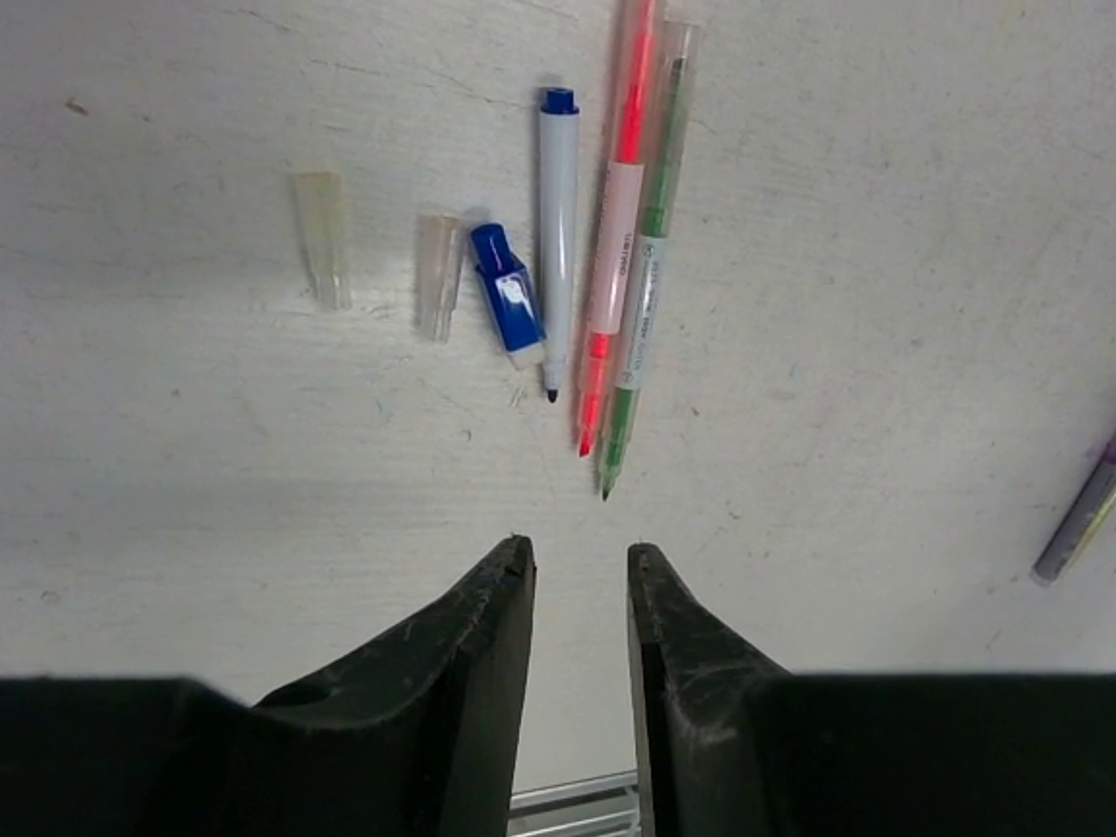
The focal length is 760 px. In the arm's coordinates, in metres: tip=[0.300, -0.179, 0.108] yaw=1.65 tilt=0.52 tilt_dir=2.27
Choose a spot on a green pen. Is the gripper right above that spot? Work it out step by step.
Green pen: pixel (679, 43)
Where the gripper would land: (451, 364)
Gap right in the image: about 0.068 m
Gap up in the image: about 0.080 m
Image right, in the arm's axes = (cos(yaw), sin(yaw)) = (cos(1.65), sin(1.65)) = (-0.079, 0.997)
Image up, in the arm's axes = (-sin(yaw), cos(yaw)) = (-0.997, -0.079)
Move = gap right * image right + gap up * image up = 0.068 * (-0.079, 0.997) + 0.080 * (-0.997, -0.079) = (-0.085, 0.061) m
Goal = tip + move = (0.300, -0.179) + (-0.085, 0.061) = (0.215, -0.118) m
Distance to move = sqrt((-0.085)^2 + 0.061^2) = 0.105 m
Lined up (within 0.02 m)? 0.105 >= 0.02, so no
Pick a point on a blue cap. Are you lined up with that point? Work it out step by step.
Blue cap: pixel (557, 97)
Where the gripper would land: (451, 364)
Gap right in the image: about 0.033 m
Gap up in the image: about 0.070 m
Image right, in the arm's axes = (cos(yaw), sin(yaw)) = (cos(1.65), sin(1.65)) = (-0.079, 0.997)
Image up, in the arm's axes = (-sin(yaw), cos(yaw)) = (-0.997, -0.079)
Move = gap right * image right + gap up * image up = 0.033 * (-0.079, 0.997) + 0.070 * (-0.997, -0.079) = (-0.072, 0.027) m
Goal = tip + move = (0.300, -0.179) + (-0.072, 0.027) = (0.228, -0.152) m
Distance to move = sqrt((-0.072)^2 + 0.027^2) = 0.077 m
Lined up (within 0.02 m)? 0.077 >= 0.02, so no
